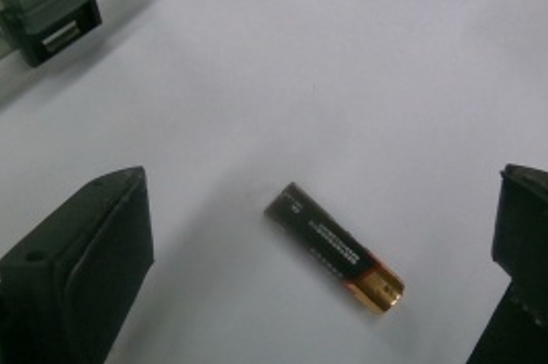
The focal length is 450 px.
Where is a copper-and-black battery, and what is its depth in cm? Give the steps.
Location: (342, 254)
Edge pixels: (279, 198), (395, 304)
Size in the image = √((395 − 279)² + (304 − 198)²) = 157 px
True size ≈ 4.9 cm
Depth = focal length × true size / size in the image = 450 × 4.9 / 157 = 14.0 cm
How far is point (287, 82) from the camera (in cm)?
16.7
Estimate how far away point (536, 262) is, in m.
0.083
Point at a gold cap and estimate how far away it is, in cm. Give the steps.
Location: (377, 289)
Edge pixels: (361, 302), (392, 272)
Size in the image = √((392 − 361)² + (302 − 272)²) = 43 px
True size ≈ 1.3 cm
Depth = focal length × true size / size in the image = 450 × 1.3 / 43 = 13.6 cm
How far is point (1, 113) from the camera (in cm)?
13.4
